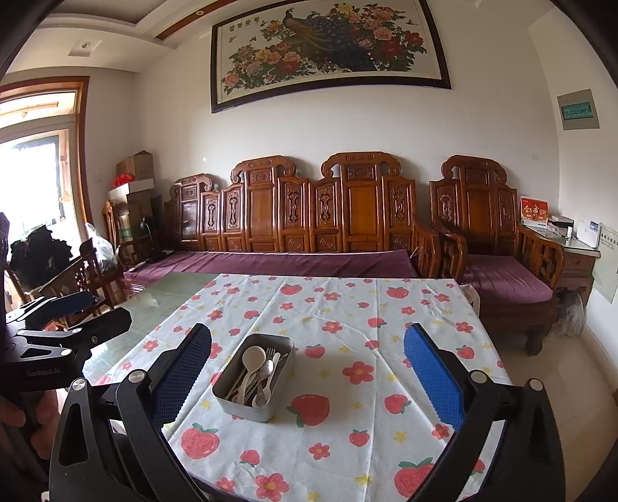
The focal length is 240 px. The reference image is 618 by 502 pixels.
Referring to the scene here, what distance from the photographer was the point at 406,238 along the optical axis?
141.4cm

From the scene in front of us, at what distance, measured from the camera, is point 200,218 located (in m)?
1.819

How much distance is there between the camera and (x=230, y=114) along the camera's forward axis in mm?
1545

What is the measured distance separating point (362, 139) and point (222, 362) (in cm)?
148.1

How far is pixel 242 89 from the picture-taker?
56.28 inches

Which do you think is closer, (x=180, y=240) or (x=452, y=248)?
(x=452, y=248)

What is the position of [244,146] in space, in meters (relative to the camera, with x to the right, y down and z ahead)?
(-0.482, -0.868, 1.618)

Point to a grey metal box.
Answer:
(228, 402)

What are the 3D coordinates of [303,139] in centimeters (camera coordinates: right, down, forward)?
(-2.7, -83.6, 150.0)

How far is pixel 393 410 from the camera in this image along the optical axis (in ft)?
1.196

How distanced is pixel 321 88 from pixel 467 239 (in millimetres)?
1414

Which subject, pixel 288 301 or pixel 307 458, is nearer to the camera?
pixel 307 458

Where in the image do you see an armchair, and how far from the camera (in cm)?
[491, 239], 123.0 cm

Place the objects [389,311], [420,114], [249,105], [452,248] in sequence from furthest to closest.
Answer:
[249,105] → [420,114] → [452,248] → [389,311]

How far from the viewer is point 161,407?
6.3 cm

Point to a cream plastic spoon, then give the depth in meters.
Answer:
(251,361), 0.490 meters

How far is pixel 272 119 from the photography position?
4.895 feet

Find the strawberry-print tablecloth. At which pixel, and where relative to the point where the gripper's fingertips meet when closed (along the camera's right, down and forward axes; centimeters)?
(348,309), offset (12.4, 11.4, 58.6)

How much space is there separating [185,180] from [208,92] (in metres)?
0.811

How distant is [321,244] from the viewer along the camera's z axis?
1.569m

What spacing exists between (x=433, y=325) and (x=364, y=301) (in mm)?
240
